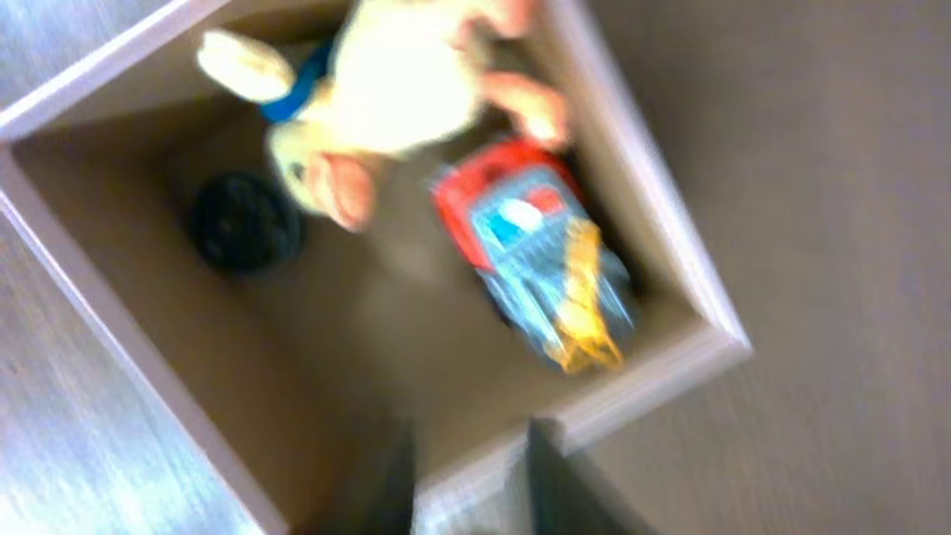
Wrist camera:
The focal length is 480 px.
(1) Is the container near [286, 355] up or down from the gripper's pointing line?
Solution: Down
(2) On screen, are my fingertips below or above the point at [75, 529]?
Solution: Above
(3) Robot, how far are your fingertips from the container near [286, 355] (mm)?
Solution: Approx. 196 mm
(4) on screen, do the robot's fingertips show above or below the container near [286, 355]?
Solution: Below
